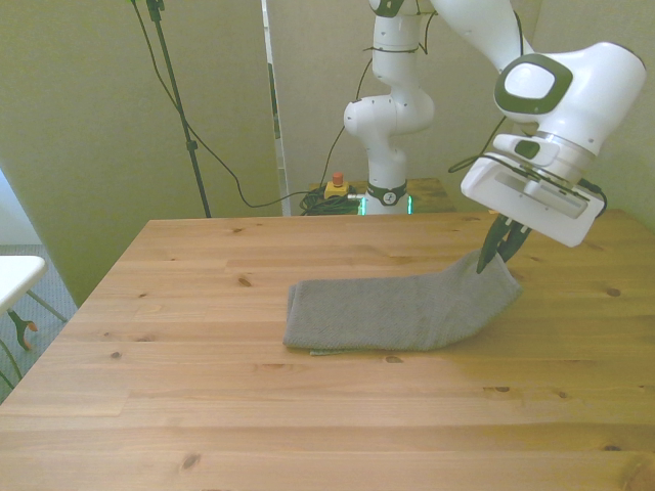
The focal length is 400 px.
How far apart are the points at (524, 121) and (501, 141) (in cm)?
9.1
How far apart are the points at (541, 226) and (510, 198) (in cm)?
6.6
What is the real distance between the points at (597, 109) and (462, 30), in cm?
29.6
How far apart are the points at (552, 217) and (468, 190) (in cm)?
13.0
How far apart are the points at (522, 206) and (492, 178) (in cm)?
6.2
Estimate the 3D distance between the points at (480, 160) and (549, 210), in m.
0.126
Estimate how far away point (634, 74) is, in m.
0.504
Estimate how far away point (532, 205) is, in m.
0.586
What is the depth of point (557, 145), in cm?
53.9
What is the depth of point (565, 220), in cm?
58.9
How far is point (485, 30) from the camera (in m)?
0.693
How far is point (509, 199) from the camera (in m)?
0.585
